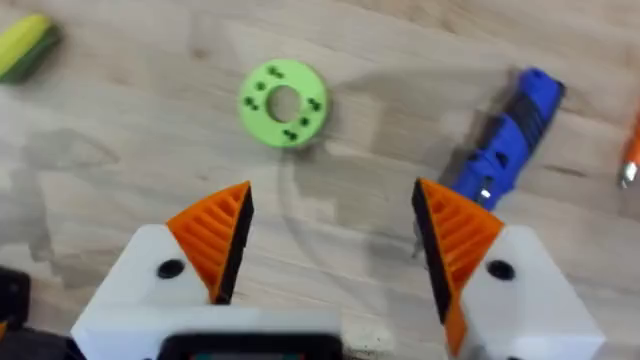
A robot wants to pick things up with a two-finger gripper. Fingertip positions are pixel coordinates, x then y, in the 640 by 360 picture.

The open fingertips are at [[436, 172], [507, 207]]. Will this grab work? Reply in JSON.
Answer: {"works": false, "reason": "off_balance"}

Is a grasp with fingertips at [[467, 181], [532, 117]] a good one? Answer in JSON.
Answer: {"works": false, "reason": "too_narrow"}

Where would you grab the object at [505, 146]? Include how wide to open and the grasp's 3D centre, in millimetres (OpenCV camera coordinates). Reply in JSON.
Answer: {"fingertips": [[465, 126], [534, 167]], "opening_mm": 84, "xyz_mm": [180, -28, 375]}

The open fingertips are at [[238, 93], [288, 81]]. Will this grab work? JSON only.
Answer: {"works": false, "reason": "finger_hits_object"}

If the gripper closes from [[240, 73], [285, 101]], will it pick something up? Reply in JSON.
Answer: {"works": true}

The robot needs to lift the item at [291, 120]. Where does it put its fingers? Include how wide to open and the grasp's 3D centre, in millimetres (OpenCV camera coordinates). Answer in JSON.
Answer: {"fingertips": [[285, 103], [285, 154]], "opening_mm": 53, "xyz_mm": [-41, -48, 387]}

